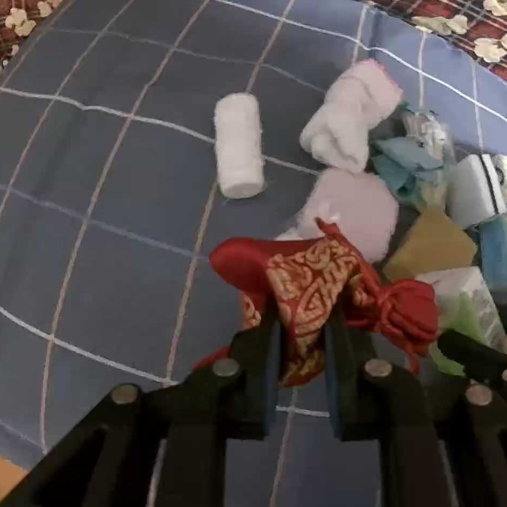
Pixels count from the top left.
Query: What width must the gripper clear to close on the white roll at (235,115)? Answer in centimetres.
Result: 3.5 centimetres.
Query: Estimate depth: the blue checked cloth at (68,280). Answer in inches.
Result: 7.5 inches.
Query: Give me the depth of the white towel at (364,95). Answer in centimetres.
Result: 24.9 centimetres.
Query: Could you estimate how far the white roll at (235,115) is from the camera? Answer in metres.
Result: 0.238 metres.
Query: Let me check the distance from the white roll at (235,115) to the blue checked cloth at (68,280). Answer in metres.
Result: 0.178 metres.
